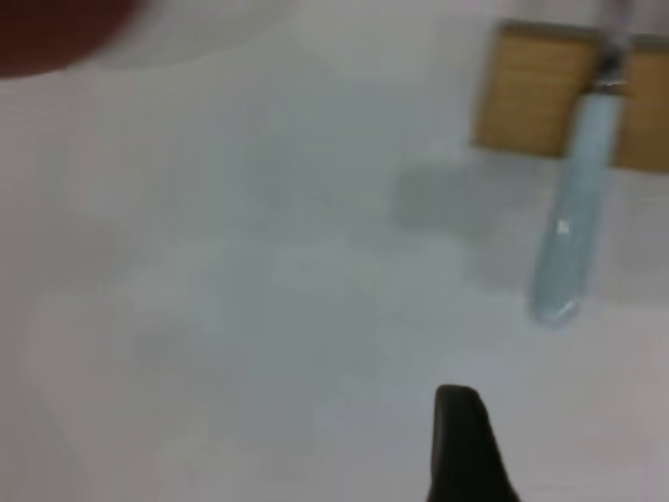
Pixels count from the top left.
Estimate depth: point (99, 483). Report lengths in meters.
0.310 m.

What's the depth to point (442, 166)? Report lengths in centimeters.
21.6 cm.

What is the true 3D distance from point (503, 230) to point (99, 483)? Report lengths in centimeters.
22.7 cm.

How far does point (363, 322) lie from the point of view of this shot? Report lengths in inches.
9.6 in.

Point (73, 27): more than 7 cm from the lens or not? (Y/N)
Y.

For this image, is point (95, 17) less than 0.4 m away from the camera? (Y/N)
Y.

